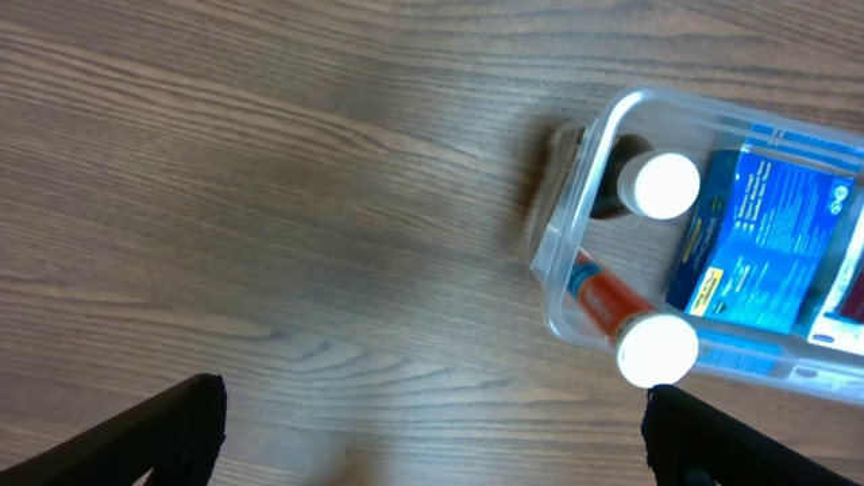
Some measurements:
Project the fingertip-to-white cap at (658,343) vector onto the approach axis: how long is it? (Unit: millimeters) Leave out the unit.
Answer: 76
In which direction and by how much should the end effector translate sideways to align with the white cap at (658,343)? (Unit: millimeters) Leave out the unit. Count right as positive.
Answer: 95
gripper to the blue box at (772,201): go left or go right?
Answer: right
